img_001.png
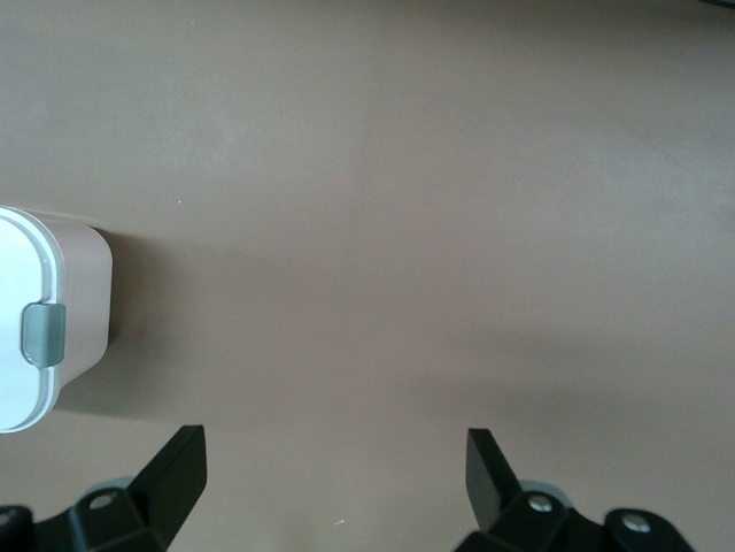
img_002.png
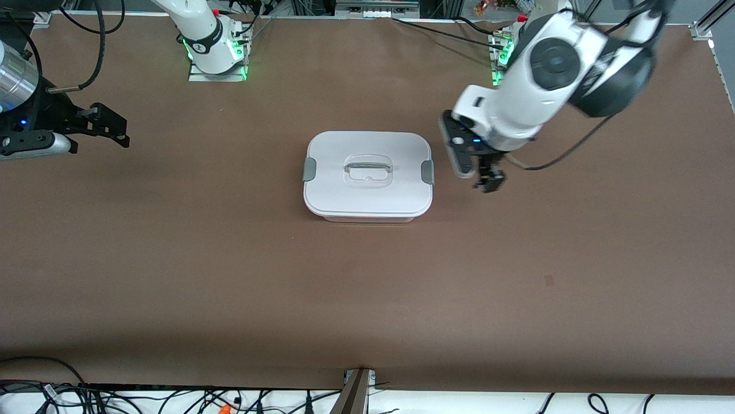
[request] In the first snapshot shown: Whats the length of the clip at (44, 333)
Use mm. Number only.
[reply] 68
